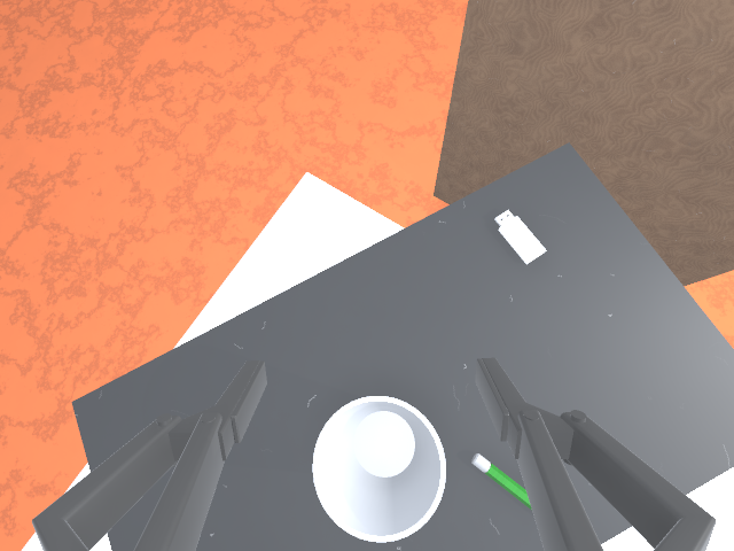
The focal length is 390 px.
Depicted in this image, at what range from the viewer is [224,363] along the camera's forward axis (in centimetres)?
32.4

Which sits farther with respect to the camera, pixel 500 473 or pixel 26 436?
pixel 26 436

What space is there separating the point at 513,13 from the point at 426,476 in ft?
1.800

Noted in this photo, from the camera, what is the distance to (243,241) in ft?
3.521

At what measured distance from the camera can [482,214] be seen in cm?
33.9

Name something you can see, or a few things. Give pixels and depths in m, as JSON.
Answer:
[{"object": "cup", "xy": [379, 468], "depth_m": 0.289}, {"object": "pencil", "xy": [501, 479], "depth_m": 0.277}, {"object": "plug", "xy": [520, 237], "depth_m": 0.321}]

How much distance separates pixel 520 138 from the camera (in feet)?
2.228

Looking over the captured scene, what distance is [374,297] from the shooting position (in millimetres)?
328

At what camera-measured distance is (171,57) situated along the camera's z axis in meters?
1.267

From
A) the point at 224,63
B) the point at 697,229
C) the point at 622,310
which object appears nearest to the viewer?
the point at 622,310

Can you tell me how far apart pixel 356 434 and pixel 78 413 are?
235 millimetres

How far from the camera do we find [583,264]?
0.320 meters

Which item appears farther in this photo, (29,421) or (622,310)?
(29,421)

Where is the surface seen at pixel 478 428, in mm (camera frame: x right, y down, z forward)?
(85, 117, 294)

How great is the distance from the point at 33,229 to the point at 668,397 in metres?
1.498

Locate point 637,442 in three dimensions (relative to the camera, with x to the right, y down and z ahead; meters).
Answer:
(0.198, 0.123, 0.283)

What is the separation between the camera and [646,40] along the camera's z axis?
1.422ft

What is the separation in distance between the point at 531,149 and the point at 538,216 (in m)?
0.419
